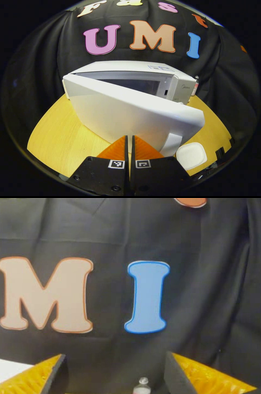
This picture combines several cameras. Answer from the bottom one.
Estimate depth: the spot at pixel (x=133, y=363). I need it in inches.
The spot at pixel (x=133, y=363) appears at a camera distance of 30.3 in.
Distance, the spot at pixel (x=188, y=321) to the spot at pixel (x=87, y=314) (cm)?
The spot at pixel (x=87, y=314) lies at a distance from the spot at pixel (x=188, y=321) of about 39.2 cm.
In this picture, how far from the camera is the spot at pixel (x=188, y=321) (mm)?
The depth of the spot at pixel (x=188, y=321) is 766 mm.
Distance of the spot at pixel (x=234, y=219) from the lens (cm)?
Looking through the camera, the spot at pixel (x=234, y=219) is about 73.2 cm away.
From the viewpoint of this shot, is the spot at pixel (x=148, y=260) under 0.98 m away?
Yes.
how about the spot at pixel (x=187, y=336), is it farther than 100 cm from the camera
No.
